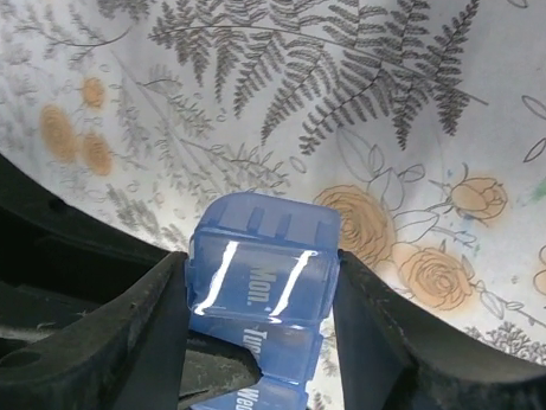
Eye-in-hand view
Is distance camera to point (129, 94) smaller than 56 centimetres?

Yes.

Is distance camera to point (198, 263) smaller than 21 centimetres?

Yes.

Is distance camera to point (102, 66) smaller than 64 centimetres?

Yes.

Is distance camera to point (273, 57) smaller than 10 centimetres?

No.

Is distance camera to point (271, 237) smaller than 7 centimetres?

No.

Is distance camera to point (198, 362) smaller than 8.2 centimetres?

No.

